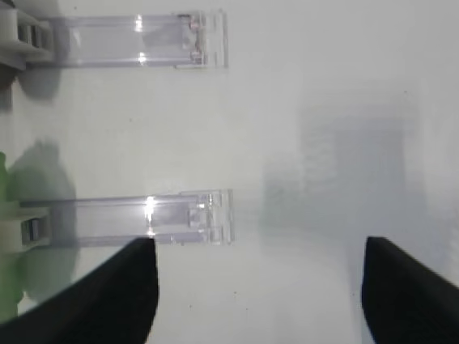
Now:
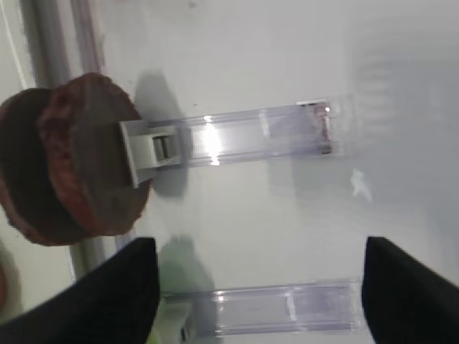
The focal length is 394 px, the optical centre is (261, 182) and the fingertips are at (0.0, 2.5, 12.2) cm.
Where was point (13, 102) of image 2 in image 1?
out of view
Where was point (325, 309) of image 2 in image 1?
[186, 221]
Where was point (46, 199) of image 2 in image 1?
out of view
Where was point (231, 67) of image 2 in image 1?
out of view
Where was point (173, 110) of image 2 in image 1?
[52, 10]
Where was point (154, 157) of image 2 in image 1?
[15, 32]
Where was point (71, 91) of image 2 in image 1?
out of view
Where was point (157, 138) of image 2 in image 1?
[27, 23]
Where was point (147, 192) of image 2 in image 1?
[11, 81]
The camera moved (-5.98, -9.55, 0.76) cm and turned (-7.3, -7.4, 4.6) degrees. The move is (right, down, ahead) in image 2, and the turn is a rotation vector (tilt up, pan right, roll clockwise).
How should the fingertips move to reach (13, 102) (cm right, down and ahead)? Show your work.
Same point in image 1: out of view, so can't triangulate
Estimated depth: about 19.8 cm
Right of the camera: about -12.3 cm
Down from the camera: about -4.0 cm
Offset = (right, down, depth) - fingertips = (-12.3, -4.0, 19.8) - (0.0, 2.5, 12.2) = (-12.3, -6.5, 7.6) cm
Is that point where the fingertips would close? no
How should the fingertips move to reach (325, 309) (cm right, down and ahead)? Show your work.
Same point in image 1: (186, 221)
Lens distortion: small
Corrected for the turn = (186, 221) rotated by (7.3, 7.4, -4.6) degrees = (239, 174)
Disparity in y = 174 - 309 = -135 px
Pixels from centre = 174 - 182 = -8 px
Depth = (focal length * move down - pixels from centre * move ahead) / disparity = (394 * (-9.55) - (-8) * 0.76) / (-135) = (-3762.7 - (-6.08)) / (-135) = -3756.62 / (-135) = 27.8 cm
Right of the camera = (x - centre x) * depth / focal length = (325 - 261) * 27.8 / 394 = 4.5 cm
Down from the camera = (y - centre y) * depth / focal length = (309 - 182) * 27.8 / 394 = 9.0 cm
Offset = (right, down, depth) - fingertips = (4.5, 9.0, 27.8) - (0.0, 2.5, 12.2) = (4.5, 6.5, 15.6) cm
Is that point where the fingertips would close? no
